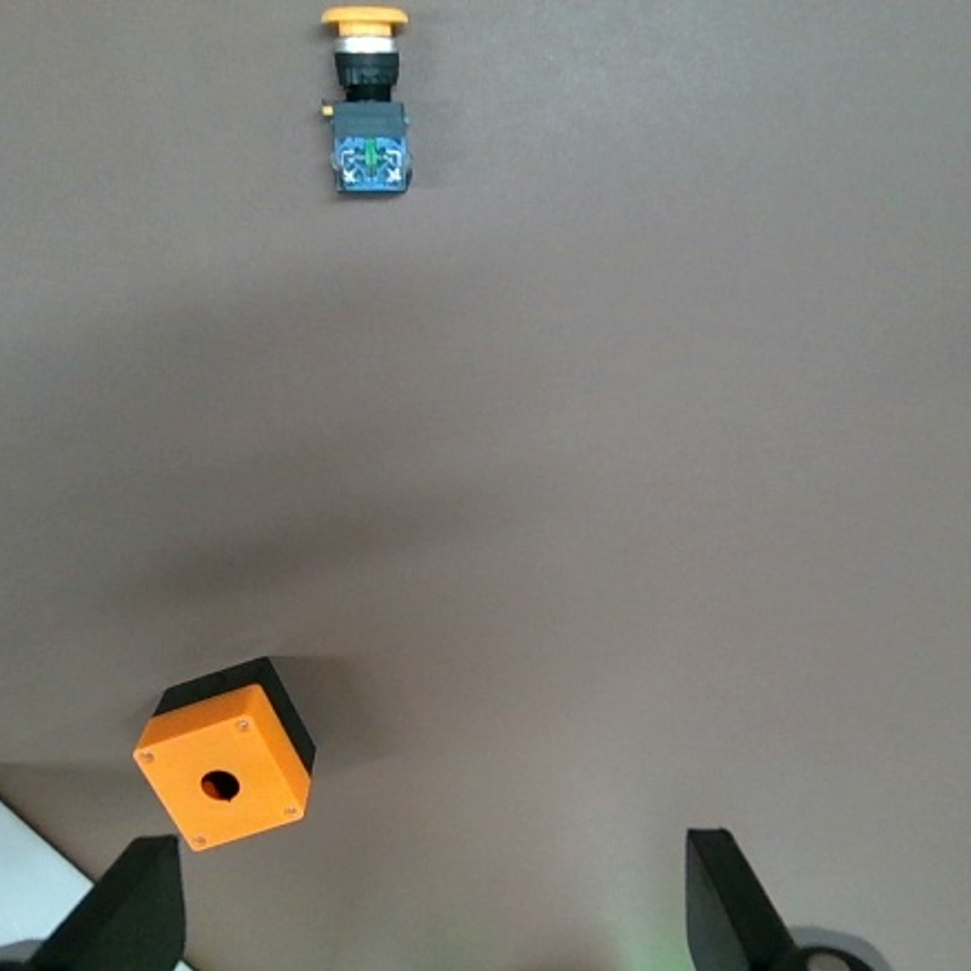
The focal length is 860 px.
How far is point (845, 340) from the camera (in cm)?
47.0
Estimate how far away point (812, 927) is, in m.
0.642
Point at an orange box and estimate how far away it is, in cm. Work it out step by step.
Location: (227, 752)
Edge pixels: (150, 782), (308, 729)
Size in the image = sqrt((308 - 150)**2 + (782 - 729)**2) = 167 px
Real size ~ 9.5 cm
Distance from the camera = focal length * real size / size in the image = 860 * 9.5 / 167 = 48.9 cm
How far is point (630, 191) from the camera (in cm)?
43.4
